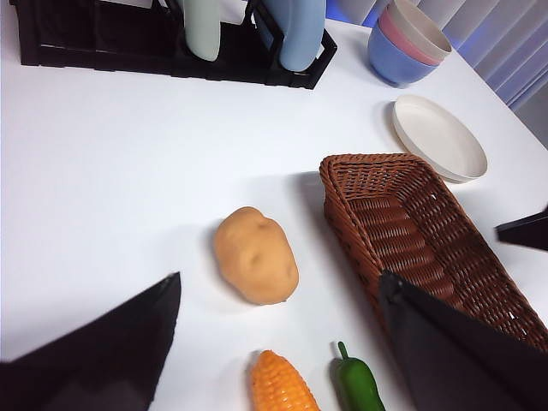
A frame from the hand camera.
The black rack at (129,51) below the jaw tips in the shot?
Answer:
no
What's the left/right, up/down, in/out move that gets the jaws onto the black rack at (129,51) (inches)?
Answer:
7.2 in left, then 3.2 in up, then 15.5 in forward
